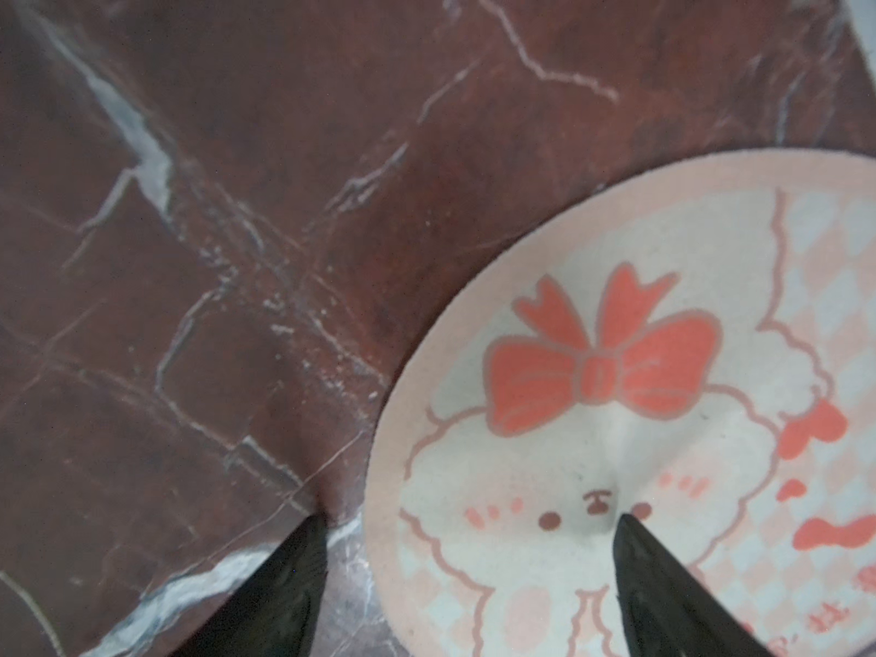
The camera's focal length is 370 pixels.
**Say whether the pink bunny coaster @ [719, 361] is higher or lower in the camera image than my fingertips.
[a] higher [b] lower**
a

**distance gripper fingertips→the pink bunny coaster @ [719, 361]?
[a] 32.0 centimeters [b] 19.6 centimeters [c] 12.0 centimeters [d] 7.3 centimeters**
d

